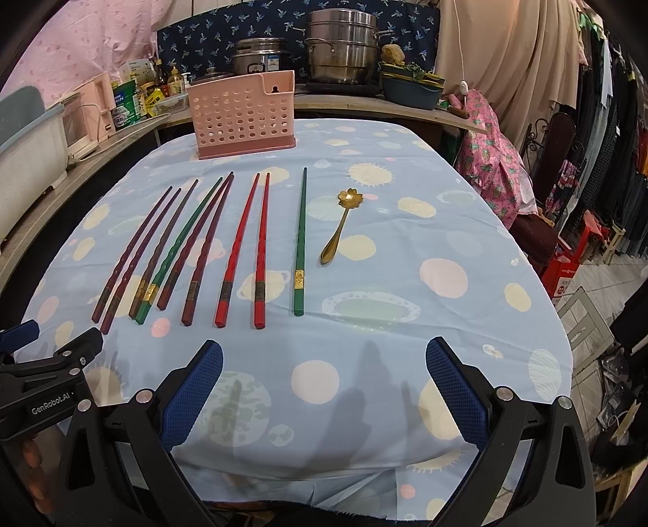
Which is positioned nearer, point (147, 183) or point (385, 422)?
point (385, 422)

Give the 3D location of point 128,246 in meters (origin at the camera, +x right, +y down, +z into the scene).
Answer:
(-0.235, -0.031, 0.230)

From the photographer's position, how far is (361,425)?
126 mm

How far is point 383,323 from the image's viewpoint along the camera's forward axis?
17.4cm

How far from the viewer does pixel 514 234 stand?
790 millimetres

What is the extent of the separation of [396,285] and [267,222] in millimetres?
144

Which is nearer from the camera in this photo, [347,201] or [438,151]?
[347,201]

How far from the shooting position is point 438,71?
798 millimetres

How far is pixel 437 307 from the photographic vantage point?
0.182 metres

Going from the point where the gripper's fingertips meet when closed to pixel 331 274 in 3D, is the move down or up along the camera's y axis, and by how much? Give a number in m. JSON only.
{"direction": "up", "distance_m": 0.035}

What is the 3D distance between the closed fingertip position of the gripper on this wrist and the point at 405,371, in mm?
61

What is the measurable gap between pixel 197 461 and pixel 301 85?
1.356 m

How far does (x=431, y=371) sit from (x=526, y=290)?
0.174m

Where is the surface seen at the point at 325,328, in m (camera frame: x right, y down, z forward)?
(0.000, 0.039, 0.172)

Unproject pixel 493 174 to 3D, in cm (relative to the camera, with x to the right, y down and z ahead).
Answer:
(63.7, -37.2, 74.5)

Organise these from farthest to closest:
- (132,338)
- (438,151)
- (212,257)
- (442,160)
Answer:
(438,151) > (442,160) > (212,257) > (132,338)

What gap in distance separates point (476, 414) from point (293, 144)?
1.502 feet

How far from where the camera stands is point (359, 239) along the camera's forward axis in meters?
0.235

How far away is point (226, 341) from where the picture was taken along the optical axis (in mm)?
162

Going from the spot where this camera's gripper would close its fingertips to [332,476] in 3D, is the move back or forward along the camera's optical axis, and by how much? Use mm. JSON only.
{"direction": "back", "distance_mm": 24}

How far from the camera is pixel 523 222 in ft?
2.498

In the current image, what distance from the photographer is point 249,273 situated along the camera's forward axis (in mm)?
206

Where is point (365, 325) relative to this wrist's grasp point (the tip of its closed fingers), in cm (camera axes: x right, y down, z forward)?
(2.7, 0.1, 4.4)

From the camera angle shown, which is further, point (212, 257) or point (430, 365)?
point (212, 257)

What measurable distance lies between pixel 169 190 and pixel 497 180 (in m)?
1.029

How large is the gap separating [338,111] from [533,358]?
74.1cm

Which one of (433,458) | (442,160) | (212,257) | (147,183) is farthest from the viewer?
(442,160)
